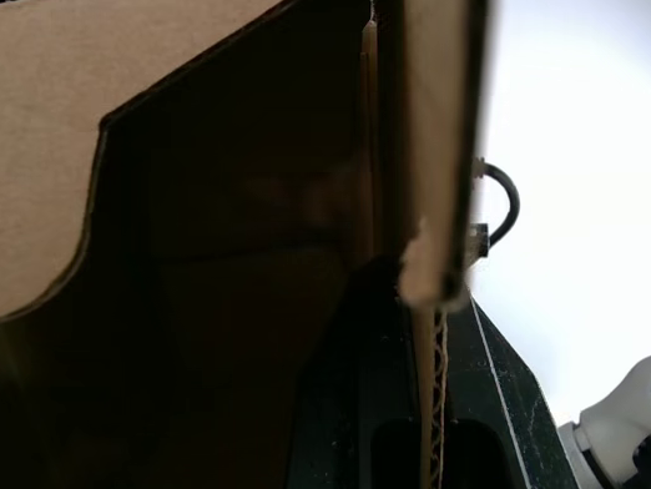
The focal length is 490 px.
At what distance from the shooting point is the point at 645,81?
2.603 feet

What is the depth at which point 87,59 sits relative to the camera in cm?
5.5

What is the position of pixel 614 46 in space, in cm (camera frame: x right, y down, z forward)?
(49.1, -33.6, 79.3)

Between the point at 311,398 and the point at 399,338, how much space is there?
0.049 feet

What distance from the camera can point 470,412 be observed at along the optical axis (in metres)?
0.063

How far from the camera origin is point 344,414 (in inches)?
2.49

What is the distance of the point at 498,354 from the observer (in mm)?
69

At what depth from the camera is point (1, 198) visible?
0.053 meters

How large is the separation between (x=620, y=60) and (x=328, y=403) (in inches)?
37.25

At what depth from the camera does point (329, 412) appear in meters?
0.063

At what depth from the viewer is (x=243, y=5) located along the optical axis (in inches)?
2.10

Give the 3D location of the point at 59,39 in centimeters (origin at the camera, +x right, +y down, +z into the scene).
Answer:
(-3.0, -2.3, 5.6)

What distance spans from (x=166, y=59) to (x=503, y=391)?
0.189 feet

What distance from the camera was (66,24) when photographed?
0.056 metres

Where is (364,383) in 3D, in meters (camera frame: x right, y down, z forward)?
(0.005, 0.019, 0.066)
